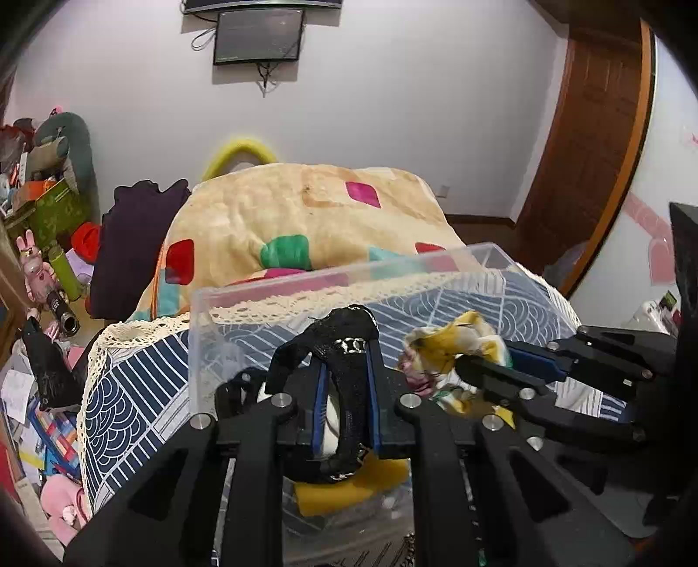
Which has the lower depth value, the blue-and-white patterned cover at pixel (131, 393) or the patterned cloth at pixel (454, 345)?

the patterned cloth

Does the camera see the spot at pixel (459, 311) at a greater distance than the spot at pixel (431, 230)?

no

How much distance separates the camera from the spot at pixel (385, 350)? (Unit: inches)

approx. 8.6 inches

Depth of the spot at pixel (152, 131) from the viewer? (Unit: inches)

approx. 35.9 inches

